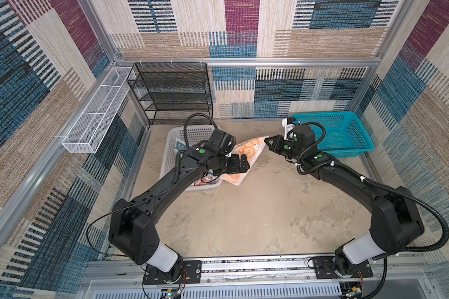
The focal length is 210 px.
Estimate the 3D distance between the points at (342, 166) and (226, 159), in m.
0.351
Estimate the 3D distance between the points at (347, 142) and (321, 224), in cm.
48.8
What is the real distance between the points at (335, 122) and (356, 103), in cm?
15.9
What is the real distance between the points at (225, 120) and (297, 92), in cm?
44.2
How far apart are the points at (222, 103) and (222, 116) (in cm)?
9.4
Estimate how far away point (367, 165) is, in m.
1.082
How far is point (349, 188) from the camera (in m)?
0.540
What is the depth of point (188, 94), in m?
1.132
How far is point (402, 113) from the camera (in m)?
0.848
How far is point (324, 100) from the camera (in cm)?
118.4
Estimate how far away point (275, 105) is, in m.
1.202
